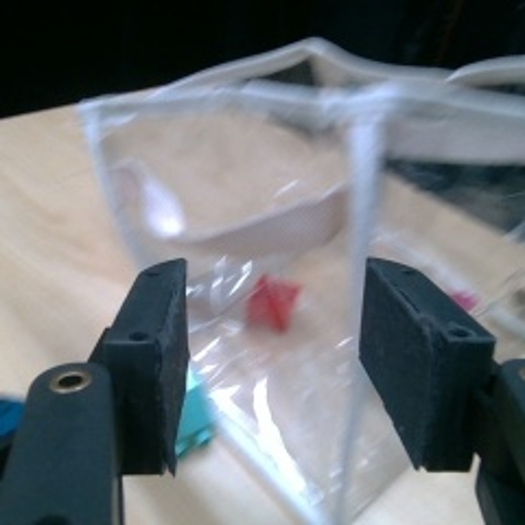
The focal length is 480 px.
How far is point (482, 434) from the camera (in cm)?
6.8
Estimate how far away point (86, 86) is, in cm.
143.6
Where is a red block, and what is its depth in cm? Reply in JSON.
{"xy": [272, 302], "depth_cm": 33.9}
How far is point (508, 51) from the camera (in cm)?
139.6
